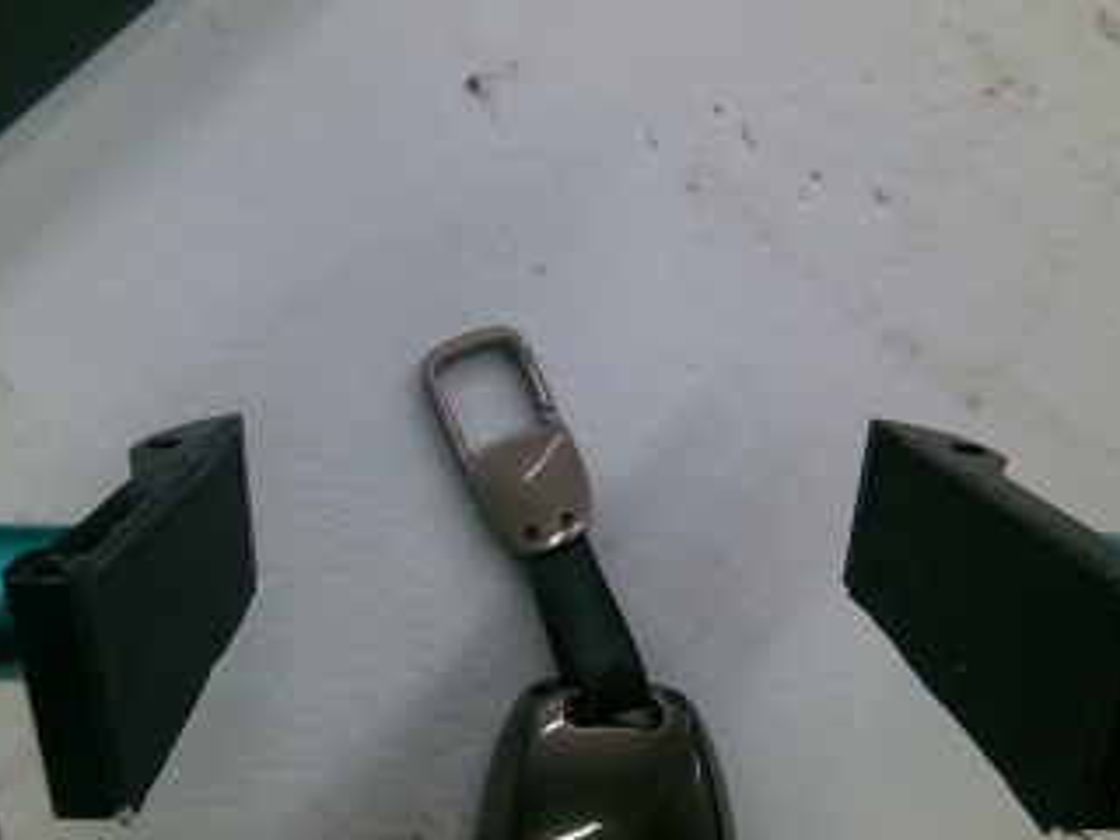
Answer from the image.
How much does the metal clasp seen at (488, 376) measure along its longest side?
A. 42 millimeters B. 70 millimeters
A. 42 millimeters

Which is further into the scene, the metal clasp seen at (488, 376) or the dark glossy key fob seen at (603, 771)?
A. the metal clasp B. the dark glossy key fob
A. the metal clasp

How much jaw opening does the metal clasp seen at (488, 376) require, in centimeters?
2.0 centimeters.

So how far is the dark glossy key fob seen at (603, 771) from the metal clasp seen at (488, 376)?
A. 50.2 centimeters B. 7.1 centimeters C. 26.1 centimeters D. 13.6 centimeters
B. 7.1 centimeters

